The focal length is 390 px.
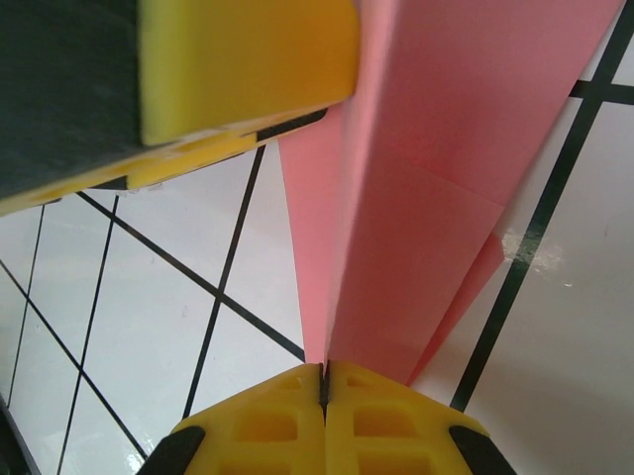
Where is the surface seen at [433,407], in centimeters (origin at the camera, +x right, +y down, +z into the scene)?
(2.0, 2.9, 6.8)

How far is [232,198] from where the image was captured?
6.33 inches

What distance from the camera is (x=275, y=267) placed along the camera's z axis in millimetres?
146

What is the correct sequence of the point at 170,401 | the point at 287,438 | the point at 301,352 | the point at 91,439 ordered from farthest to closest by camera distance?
the point at 91,439 > the point at 170,401 > the point at 301,352 > the point at 287,438

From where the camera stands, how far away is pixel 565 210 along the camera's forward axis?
0.301 feet

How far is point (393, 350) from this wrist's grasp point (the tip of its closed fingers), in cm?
2.4

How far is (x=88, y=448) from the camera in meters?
0.23

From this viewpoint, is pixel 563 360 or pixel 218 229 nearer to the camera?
pixel 563 360

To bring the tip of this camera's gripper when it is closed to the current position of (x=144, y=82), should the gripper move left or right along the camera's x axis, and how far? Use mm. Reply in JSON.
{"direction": "left", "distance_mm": 21}

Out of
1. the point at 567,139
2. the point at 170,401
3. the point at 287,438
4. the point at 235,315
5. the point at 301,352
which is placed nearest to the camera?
the point at 287,438

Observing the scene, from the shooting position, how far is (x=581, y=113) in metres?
0.09

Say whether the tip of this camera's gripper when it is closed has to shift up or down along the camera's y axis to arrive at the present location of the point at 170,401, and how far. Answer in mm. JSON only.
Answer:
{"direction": "down", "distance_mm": 41}

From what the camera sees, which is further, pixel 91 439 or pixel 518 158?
pixel 91 439

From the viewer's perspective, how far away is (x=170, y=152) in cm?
6.0

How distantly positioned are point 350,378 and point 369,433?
0.040ft

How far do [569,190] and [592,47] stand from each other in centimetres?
3.3

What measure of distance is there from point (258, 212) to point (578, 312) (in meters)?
0.11

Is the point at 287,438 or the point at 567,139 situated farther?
the point at 567,139

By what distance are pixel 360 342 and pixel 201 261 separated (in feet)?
0.30

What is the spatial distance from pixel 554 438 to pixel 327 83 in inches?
3.76

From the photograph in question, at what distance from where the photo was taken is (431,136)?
98mm

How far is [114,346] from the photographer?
0.708 ft

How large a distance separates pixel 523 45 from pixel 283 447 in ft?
0.33

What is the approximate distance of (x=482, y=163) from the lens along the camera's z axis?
0.320ft

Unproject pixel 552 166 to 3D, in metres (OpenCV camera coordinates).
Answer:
(0.057, -0.018, 0.094)

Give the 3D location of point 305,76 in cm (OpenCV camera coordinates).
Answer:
(-0.2, -2.5, 5.9)

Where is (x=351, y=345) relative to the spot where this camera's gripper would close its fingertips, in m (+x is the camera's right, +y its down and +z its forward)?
(0.007, -0.006, 0.015)
